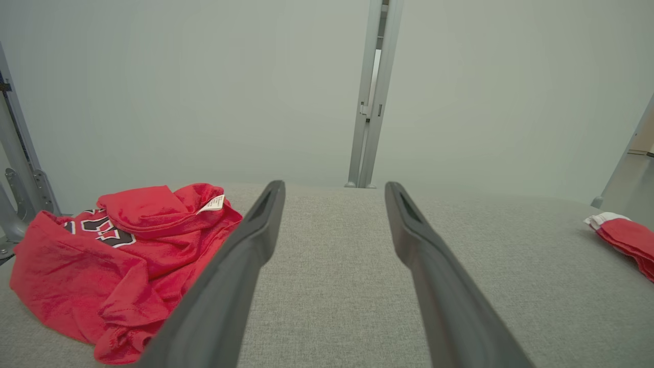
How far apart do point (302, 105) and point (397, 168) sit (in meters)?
0.368

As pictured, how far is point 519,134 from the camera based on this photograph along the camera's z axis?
0.793 metres

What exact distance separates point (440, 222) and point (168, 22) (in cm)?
77.7

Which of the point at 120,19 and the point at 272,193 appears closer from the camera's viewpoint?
the point at 272,193

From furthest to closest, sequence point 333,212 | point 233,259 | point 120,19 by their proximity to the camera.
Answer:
point 120,19
point 333,212
point 233,259

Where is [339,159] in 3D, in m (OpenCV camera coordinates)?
(0.042, -0.049, 0.799)

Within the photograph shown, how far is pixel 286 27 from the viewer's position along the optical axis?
2.104 ft

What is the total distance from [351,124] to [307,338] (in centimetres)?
62.2

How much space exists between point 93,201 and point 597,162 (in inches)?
69.04

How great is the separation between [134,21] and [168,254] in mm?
669

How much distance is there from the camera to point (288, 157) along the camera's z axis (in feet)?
2.571

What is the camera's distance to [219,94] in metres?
0.695

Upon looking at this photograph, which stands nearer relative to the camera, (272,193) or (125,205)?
(272,193)

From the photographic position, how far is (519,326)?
0.243m

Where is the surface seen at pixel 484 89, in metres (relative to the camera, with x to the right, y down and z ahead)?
(0.469, -0.253, 0.730)

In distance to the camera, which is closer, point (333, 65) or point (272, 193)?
point (272, 193)

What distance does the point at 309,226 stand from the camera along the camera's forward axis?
361 mm

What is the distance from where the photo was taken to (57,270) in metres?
0.214

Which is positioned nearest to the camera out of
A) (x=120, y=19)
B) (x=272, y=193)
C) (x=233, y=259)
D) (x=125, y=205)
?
(x=233, y=259)

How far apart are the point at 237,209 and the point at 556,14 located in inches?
38.05

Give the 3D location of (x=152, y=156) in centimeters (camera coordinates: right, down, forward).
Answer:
(-53.3, -5.6, 75.1)

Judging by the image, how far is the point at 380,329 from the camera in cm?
23.0

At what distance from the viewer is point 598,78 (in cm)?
73.3
